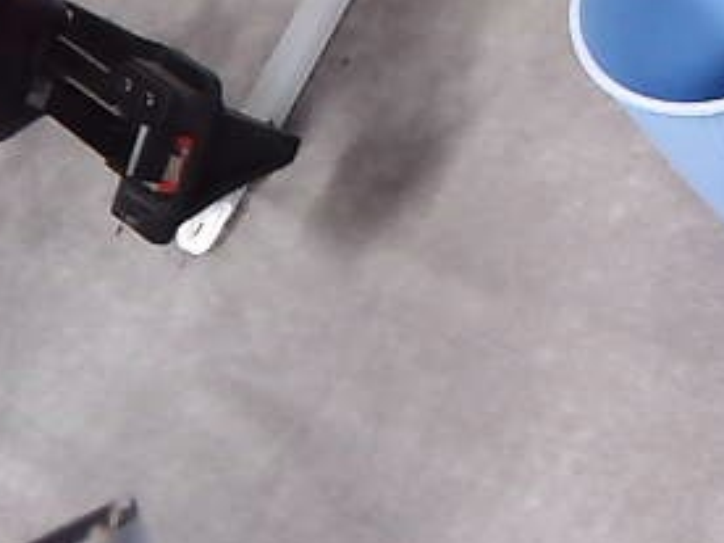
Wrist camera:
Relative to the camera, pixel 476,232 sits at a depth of 446 millimeters.
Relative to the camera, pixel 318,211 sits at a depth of 489 millimeters.
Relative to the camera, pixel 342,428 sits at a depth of 438 millimeters.
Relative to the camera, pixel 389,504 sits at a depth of 415 millimeters.
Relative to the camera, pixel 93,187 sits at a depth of 557 millimeters.
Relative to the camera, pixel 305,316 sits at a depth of 469 millimeters.
